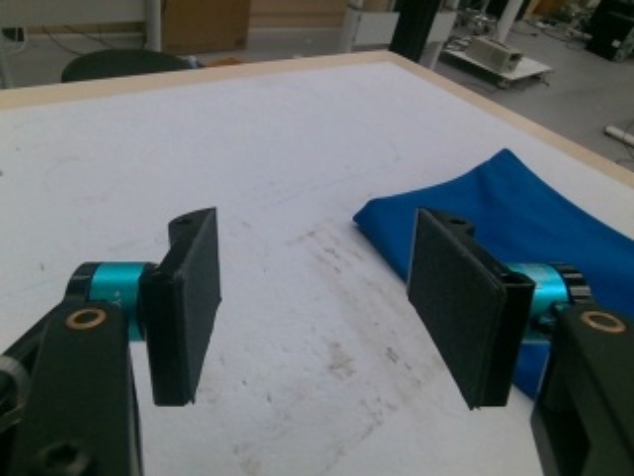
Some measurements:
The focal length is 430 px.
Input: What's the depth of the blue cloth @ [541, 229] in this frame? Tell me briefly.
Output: From the viewpoint of this photo, the blue cloth @ [541, 229] is 35.6 centimetres away.
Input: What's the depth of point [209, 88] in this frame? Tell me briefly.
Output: From the viewpoint of this photo, point [209, 88] is 44.4 centimetres away.
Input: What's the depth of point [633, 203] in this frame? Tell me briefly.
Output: From the viewpoint of this photo, point [633, 203] is 44.7 centimetres away.
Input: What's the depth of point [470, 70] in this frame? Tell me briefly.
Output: From the viewpoint of this photo, point [470, 70] is 285.7 centimetres away.
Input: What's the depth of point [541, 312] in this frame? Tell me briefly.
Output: From the viewpoint of this photo, point [541, 312] is 8.4 centimetres away.
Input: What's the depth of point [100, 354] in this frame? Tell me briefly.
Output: From the viewpoint of this photo, point [100, 354] is 5.9 centimetres away.
